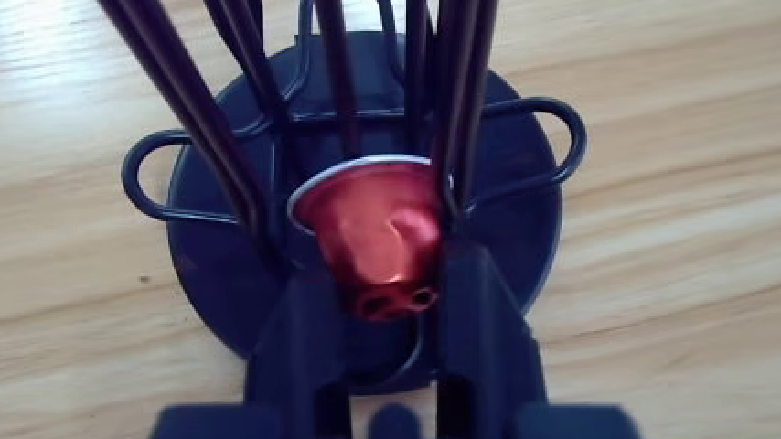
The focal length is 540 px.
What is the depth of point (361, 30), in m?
0.18
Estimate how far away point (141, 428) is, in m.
0.14
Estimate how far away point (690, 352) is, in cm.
14.5
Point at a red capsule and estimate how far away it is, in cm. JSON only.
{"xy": [372, 207], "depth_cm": 10.3}
